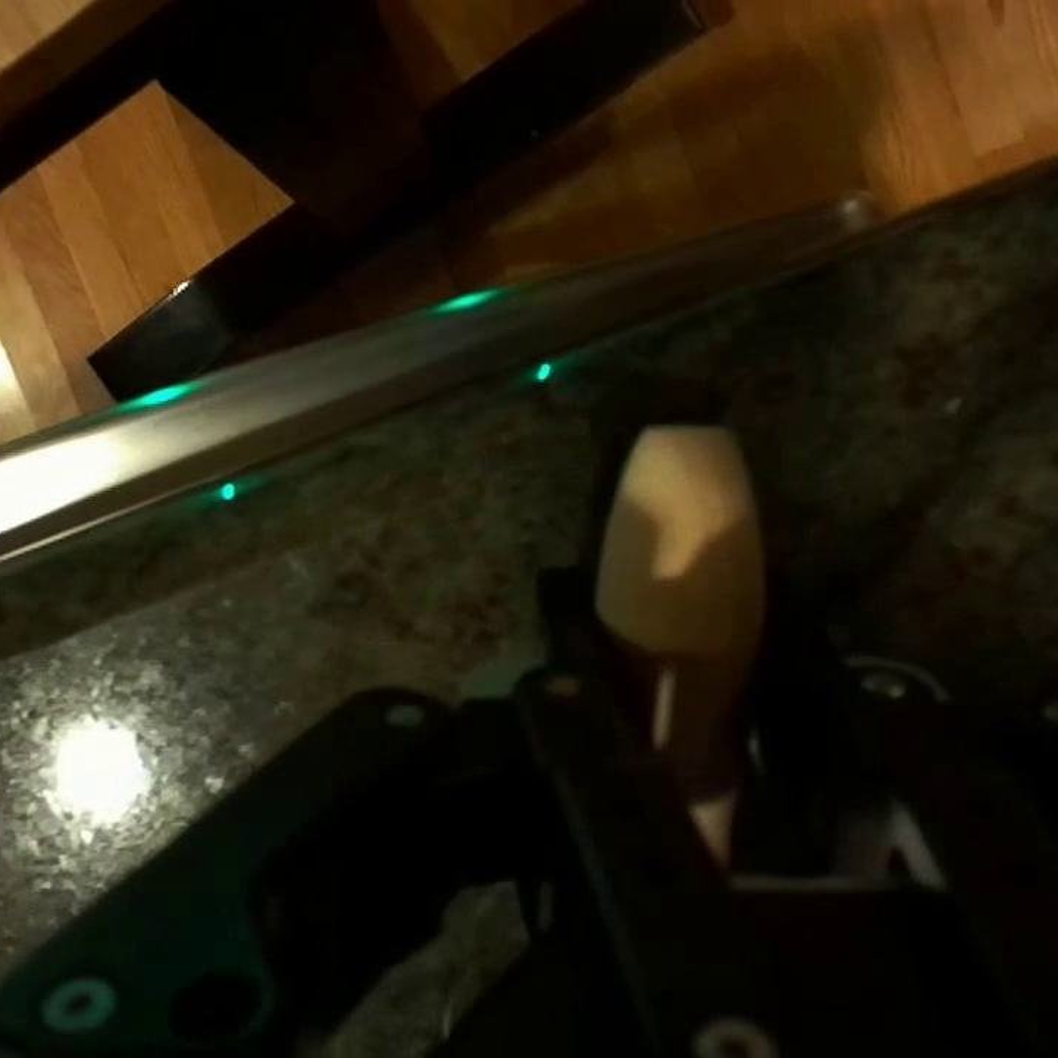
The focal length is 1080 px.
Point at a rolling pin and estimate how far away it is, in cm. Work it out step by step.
Pixel: (681, 542)
Edge pixels: (619, 645), (760, 645)
Size in pixels = 760 − 619 = 141 px
Actual size ≈ 1.9 cm
Depth = focal length × actual size ÷ size in pixels = 1080 × 1.9 ÷ 141 = 14.6 cm
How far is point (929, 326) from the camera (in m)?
0.18
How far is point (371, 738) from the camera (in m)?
0.12
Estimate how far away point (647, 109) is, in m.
1.03
